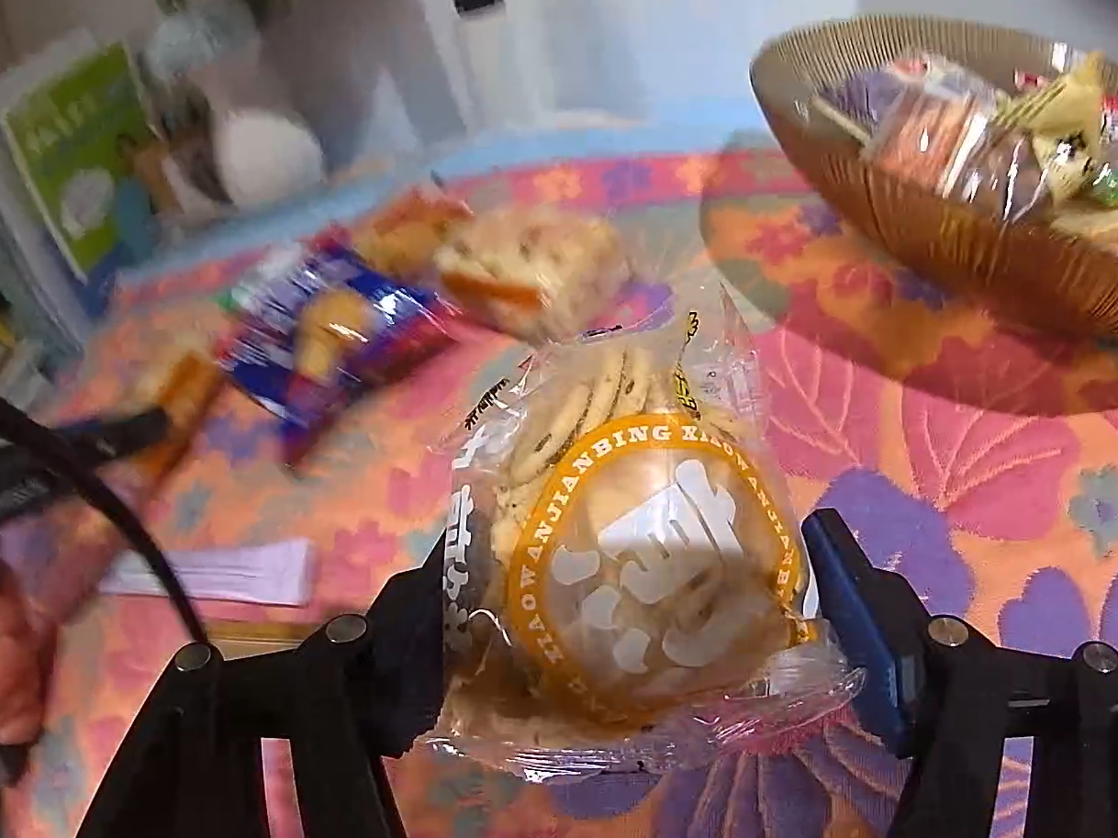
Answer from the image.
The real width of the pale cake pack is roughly 2.2 in.
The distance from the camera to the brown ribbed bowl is 5.5 in.
